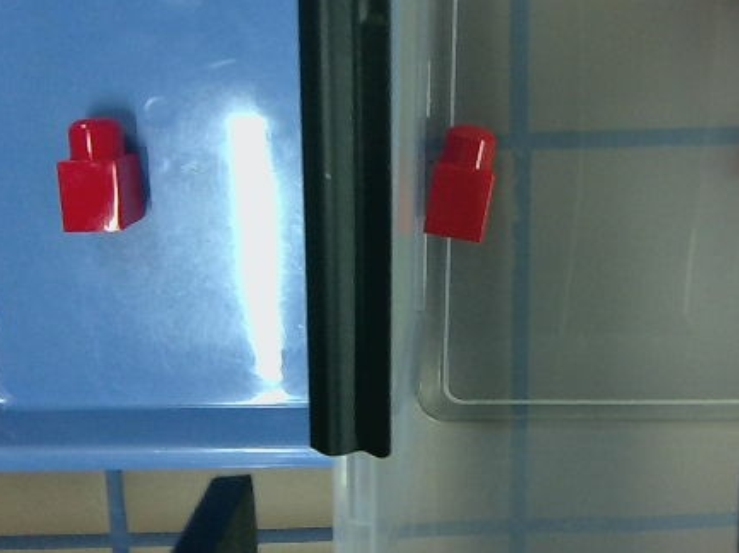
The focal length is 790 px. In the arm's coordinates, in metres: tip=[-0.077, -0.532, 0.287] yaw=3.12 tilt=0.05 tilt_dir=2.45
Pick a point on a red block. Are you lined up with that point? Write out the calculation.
Red block: pixel (98, 176)
Spot straight below the gripper: (439, 237)
Offset right in the picture: about -0.172 m
Offset up in the picture: about 0.041 m
Picture right, in the arm's axes = (cos(yaw), sin(yaw)) = (cos(3.12), sin(3.12)) = (-1.000, 0.022)
Picture up, in the arm's axes = (-sin(yaw), cos(yaw)) = (-0.022, -1.000)
Move = offset right * picture right + offset up * picture up = -0.172 * (-1.000, 0.022) + 0.041 * (-0.022, -1.000) = (0.171, -0.045) m
Target = tip + move = (-0.077, -0.532) + (0.171, -0.045) = (0.094, -0.577) m
Length of the move = sqrt(0.171^2 + (-0.045)^2) = 0.177 m
Lined up (within 0.02 m)? 0.177 >= 0.02, so no
